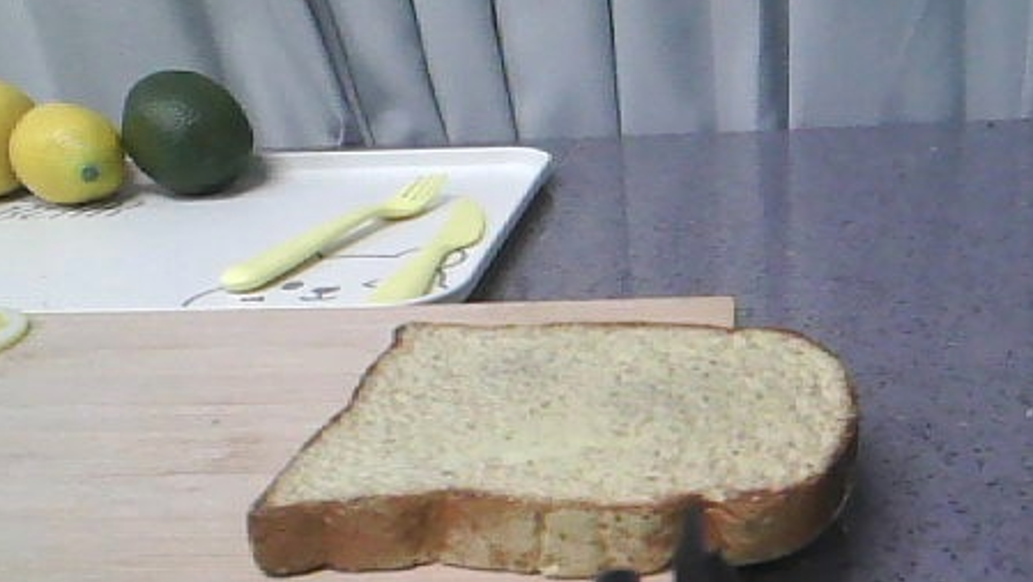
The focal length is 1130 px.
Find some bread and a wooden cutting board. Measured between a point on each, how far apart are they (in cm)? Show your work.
Bread: pixel (574, 445), depth ~ 28.5 cm
Wooden cutting board: pixel (104, 578), depth ~ 27.5 cm
Difference in the image plane ~ 11.7 cm
Depth difference = 28.5 - 27.5 = 1.0 cm
Straight-line distance = sqrt(difference in the image plane**2 + depth difference**2) = sqrt(11.7**2 + 1.0**2) = 11.7 cm
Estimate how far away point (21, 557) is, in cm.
28.6
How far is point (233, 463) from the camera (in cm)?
32.7
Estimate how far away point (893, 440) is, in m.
0.351
